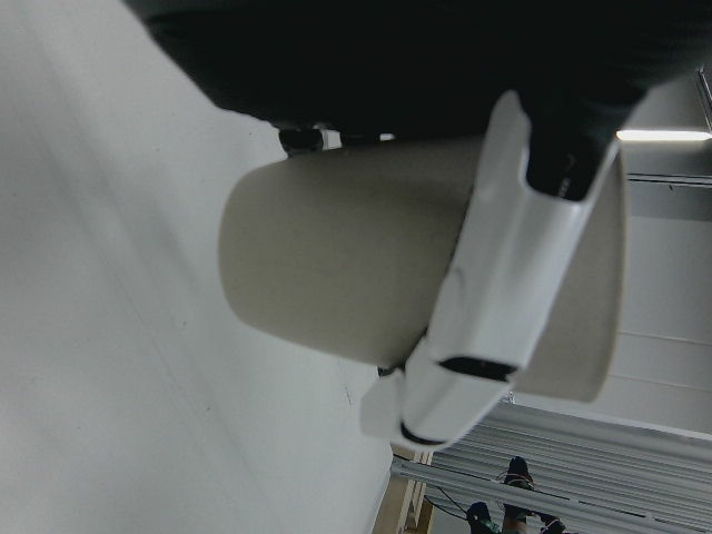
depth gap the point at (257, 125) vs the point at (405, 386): 14.5 inches
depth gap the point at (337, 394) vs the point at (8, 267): 20.3 inches
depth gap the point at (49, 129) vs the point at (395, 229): 6.5 inches
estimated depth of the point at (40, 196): 11.0 inches
